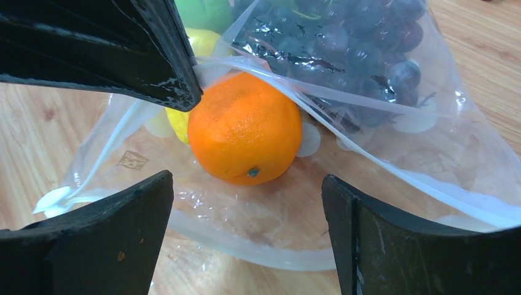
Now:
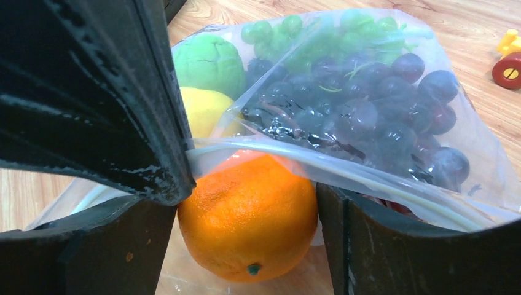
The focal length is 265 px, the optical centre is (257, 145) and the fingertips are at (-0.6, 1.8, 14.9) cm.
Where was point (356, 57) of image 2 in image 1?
out of view
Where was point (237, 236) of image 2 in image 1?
[238, 147]
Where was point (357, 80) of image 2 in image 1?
[335, 6]
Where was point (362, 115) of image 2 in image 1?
[335, 39]
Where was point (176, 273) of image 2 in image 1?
[190, 187]
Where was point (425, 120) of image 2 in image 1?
[394, 38]
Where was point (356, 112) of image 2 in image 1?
[329, 37]
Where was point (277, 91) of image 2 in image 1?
[261, 24]
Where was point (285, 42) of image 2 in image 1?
out of view
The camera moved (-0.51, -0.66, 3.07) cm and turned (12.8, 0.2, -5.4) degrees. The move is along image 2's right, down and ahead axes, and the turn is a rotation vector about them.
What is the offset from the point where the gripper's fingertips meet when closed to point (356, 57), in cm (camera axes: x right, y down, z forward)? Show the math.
Same point in image 1: out of view, so can't triangulate
Depth by eye ≈ 19.1 cm
Right of the camera = (x - centre x) · depth / focal length = (356 - 257) · 19.1 / 265 = 7.1 cm
Down from the camera = (y - centre y) · depth / focal length = (57 - 145) · 19.1 / 265 = -6.3 cm
Offset = (right, down, depth) - fingertips = (7.1, -6.3, 19.1) - (-0.6, 1.8, 14.9) = (7.7, -8.1, 4.2) cm
Between the fingers? no
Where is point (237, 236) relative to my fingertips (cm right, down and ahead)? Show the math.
Same point in image 1: (238, 147)
Lens distortion: small
Without the rotation = (238, 147) rotated by (-12.8, -0.2, 5.4) degrees = (234, 205)
Disparity in y = 205 - 236 = -31 px
Pixels from centre = 205 - 145 = 60 px
Depth = (focal length · move down - pixels from centre · move ahead) / disparity = (265 · (-0.66) - 60 · 3.07) / (-31) = (-174.9 - 184.2) / (-31) = -359.1 / (-31) = 11.6 cm
Right of the camera = (x - centre x) · depth / focal length = (237 - 257) · 11.6 / 265 = -0.9 cm
Down from the camera = (y - centre y) · depth / focal length = (236 - 145) · 11.6 / 265 = 4.0 cm
Offset = (right, down, depth) - fingertips = (-0.9, 4.0, 11.6) - (-0.6, 1.8, 14.9) = (-0.3, 2.2, -3.3) cm
Between the fingers? maybe
